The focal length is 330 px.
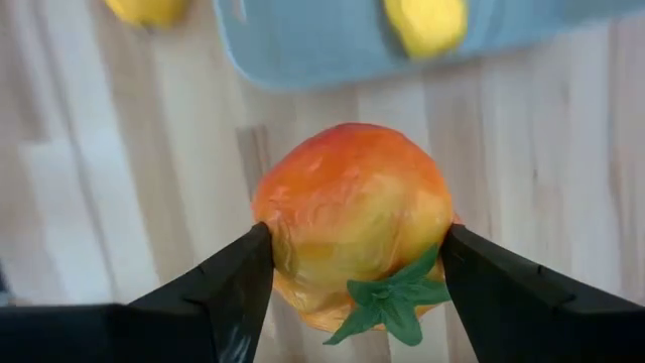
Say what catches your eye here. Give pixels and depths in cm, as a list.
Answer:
- orange-red pepper [355,224]: 9.5 cm

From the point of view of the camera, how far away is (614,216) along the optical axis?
0.216m

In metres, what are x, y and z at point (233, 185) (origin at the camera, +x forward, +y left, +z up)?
(0.240, 0.068, 0.001)

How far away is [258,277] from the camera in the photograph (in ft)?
0.285

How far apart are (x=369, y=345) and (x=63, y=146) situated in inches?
11.15

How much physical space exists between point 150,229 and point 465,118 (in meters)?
0.245

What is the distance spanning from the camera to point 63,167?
25.3 cm

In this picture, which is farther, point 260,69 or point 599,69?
point 599,69

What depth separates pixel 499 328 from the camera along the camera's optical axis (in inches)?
2.92

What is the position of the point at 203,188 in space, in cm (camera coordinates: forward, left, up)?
(24.3, 9.1, -0.2)

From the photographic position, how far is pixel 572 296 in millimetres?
60

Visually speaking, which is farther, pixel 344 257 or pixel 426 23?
pixel 426 23

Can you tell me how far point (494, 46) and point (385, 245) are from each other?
0.170m

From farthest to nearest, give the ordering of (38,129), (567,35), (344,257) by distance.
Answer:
(38,129) → (567,35) → (344,257)

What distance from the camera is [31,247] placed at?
10.74 inches

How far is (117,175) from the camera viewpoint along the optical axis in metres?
0.249

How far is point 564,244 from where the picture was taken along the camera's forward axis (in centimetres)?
22.3

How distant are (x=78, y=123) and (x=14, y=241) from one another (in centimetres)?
12.5
